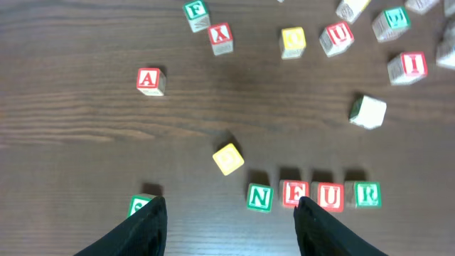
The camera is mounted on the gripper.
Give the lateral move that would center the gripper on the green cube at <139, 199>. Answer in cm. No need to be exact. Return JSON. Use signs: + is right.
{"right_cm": -11}

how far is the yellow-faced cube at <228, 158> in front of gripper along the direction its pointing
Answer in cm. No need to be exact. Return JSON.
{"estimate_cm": 17}

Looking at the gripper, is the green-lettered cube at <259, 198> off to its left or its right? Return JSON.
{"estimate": "right"}

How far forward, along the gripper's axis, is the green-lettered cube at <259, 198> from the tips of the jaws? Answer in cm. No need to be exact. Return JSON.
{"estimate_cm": 14}

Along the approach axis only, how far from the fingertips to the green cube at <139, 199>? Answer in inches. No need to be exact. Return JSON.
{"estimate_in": 6}

